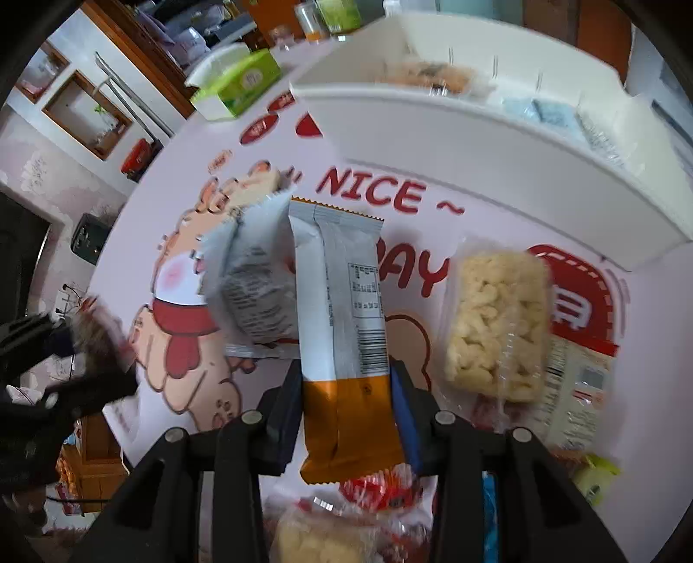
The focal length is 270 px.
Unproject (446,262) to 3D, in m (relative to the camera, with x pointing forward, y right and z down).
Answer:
(0.170, 0.068, -0.024)

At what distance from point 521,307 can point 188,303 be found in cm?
27.3

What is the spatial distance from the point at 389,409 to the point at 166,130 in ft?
5.61

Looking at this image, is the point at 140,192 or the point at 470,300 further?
the point at 140,192

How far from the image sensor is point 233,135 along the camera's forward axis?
0.30 m

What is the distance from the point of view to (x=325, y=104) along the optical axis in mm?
148

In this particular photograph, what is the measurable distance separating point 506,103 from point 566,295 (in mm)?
224

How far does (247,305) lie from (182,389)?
141 millimetres

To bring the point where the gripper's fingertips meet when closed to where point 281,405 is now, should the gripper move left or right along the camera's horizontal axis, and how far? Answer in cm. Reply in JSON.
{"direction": "left", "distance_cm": 2.4}

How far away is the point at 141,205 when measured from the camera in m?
0.34

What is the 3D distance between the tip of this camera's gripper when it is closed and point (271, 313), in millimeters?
55

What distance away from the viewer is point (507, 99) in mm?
196

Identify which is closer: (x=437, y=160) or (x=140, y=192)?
(x=437, y=160)

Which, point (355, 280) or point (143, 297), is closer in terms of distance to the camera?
point (355, 280)

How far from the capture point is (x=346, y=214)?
0.13 meters

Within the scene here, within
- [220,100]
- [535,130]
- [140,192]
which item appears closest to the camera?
[535,130]

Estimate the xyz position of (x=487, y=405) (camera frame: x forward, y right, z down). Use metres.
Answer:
(0.136, 0.085, 0.066)

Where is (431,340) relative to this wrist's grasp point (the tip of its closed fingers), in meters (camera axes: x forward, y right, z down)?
(0.030, 0.052, -0.010)

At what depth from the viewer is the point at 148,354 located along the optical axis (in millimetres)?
230

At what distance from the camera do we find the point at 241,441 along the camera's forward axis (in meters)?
0.07

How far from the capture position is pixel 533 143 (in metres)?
0.10

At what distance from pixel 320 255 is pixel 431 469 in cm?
9.4

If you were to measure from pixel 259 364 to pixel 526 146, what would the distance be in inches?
8.95

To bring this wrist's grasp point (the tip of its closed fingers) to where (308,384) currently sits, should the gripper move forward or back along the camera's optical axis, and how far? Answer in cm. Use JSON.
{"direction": "back", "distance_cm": 2.5}

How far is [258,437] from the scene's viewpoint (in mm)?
73

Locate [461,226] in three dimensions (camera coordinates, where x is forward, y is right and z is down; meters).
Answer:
(0.174, 0.083, -0.052)

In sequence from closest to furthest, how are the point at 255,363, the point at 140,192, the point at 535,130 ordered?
the point at 535,130 < the point at 255,363 < the point at 140,192
